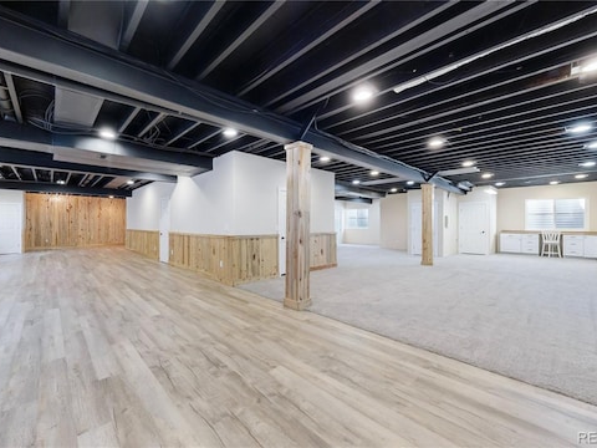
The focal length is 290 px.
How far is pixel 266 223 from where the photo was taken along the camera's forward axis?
6326 mm

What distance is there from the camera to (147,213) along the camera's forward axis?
9.88 m

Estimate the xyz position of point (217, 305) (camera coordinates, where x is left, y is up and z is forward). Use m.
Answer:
(1.27, -1.23, 4.18)

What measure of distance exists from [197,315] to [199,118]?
8.30ft

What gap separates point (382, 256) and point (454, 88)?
7.75 meters

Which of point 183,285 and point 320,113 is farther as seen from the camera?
point 183,285

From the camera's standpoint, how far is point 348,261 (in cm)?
935

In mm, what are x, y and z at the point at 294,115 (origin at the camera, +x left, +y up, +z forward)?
(110, 1593, 4200)

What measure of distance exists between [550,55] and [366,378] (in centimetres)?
347

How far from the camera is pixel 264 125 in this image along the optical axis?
12.4ft

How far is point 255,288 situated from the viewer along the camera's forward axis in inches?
212

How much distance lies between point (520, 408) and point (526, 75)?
3.06 meters

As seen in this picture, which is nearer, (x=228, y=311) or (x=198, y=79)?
(x=198, y=79)

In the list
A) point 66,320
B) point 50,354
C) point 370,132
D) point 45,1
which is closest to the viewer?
point 45,1

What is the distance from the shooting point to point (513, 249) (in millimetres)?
12510

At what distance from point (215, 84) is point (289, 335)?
2.95 m

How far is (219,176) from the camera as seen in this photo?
607cm

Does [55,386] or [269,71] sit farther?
[269,71]

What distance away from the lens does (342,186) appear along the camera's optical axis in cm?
1057

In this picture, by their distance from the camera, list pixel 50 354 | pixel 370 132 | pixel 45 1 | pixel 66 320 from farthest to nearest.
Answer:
pixel 370 132, pixel 66 320, pixel 50 354, pixel 45 1

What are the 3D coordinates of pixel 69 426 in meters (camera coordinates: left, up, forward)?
(1.40, -1.23, 1.55)

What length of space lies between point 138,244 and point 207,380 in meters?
10.0

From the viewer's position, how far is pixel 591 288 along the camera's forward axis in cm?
621
